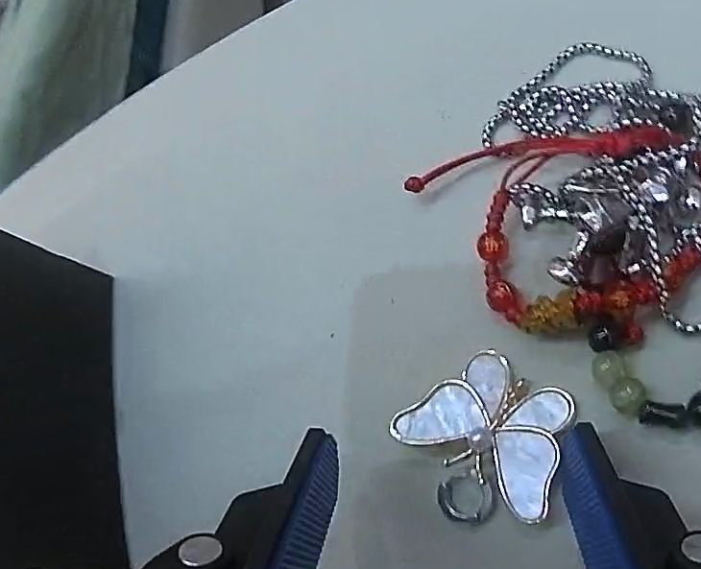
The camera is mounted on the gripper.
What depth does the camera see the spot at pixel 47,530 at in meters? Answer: roughly 0.149m
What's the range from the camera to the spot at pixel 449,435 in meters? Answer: roughly 0.134m
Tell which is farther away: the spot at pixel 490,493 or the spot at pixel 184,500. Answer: the spot at pixel 184,500
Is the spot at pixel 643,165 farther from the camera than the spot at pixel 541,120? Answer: nope
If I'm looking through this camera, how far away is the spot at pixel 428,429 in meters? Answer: roughly 0.137m
